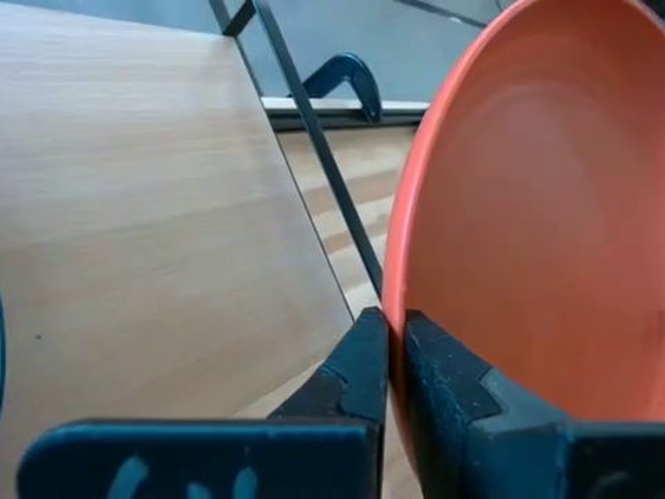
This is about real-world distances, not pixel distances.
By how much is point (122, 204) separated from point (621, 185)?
0.691 feet

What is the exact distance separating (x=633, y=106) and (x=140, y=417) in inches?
9.27

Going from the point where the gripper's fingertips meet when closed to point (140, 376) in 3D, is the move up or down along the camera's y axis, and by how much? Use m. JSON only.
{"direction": "down", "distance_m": 0.030}

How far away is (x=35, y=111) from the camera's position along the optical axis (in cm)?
18.6

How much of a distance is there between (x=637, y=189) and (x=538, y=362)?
0.305 ft

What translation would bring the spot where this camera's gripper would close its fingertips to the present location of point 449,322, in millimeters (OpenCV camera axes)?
(18, 1, 21)

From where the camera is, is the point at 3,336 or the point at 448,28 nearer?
the point at 3,336

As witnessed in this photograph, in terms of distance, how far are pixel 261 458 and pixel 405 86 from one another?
2632 millimetres

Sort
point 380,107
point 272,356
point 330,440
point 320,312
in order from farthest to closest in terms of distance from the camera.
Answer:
point 380,107
point 320,312
point 272,356
point 330,440

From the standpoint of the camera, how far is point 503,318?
0.476 feet

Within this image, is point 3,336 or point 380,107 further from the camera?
point 380,107

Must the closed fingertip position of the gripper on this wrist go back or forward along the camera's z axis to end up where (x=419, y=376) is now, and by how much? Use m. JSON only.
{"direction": "back", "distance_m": 0.029}

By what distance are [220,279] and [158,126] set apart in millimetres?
79

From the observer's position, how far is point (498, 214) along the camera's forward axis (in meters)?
0.143

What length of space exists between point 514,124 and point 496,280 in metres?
0.052

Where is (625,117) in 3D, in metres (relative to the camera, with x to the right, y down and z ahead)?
(0.120, -0.054, 0.176)

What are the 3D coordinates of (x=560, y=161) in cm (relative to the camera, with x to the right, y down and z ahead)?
(8.4, -3.2, 16.0)

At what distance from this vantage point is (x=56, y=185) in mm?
182

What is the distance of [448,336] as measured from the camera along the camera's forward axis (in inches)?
3.43

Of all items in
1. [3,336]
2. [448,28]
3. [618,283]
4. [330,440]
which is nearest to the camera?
[330,440]

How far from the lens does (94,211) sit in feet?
0.618

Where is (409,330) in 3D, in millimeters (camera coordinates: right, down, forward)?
(16, 17, 91)

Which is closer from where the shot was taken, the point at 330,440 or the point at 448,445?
the point at 330,440

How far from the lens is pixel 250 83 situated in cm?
27.0

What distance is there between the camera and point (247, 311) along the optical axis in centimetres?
22.0

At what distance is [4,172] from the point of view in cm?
17.2

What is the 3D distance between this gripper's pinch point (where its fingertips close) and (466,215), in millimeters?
47
